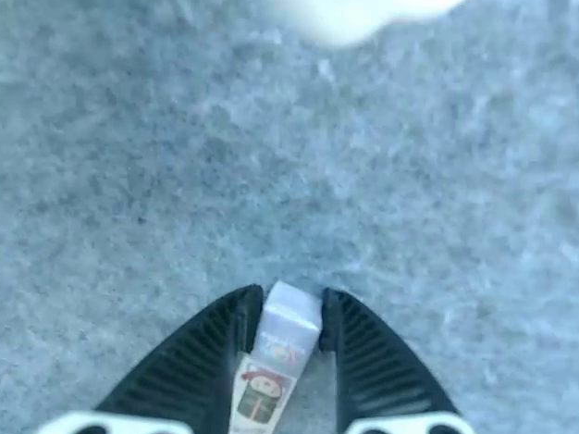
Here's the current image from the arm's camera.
Comparing the point at (141,239) and the small block at (276,361), the smaller distance from the camera belongs to the small block at (276,361).
As the crow flies, the small block at (276,361) to the point at (27,299) is 10.6 cm.
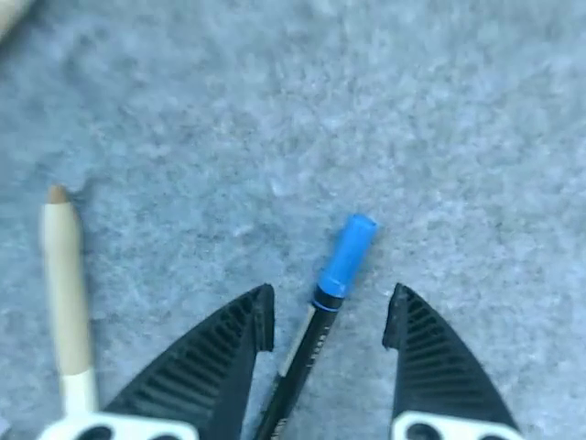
Comparing the point at (379,121) and the point at (133,318), the smaller distance from the camera belongs to the point at (379,121).
As the crow flies, the pen at (343,257) to the point at (450,391) is 5.0 cm.
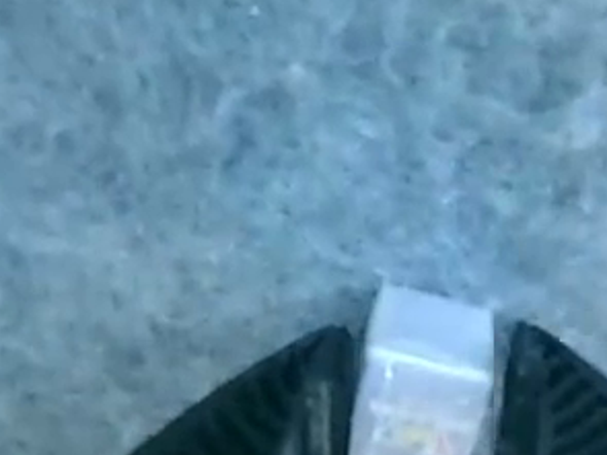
Comparing the point at (36,285) and the point at (344,77), the smaller distance from the camera belongs to the point at (344,77).
As the crow flies, the point at (410,268) to the point at (332,167) is 1.7 cm.
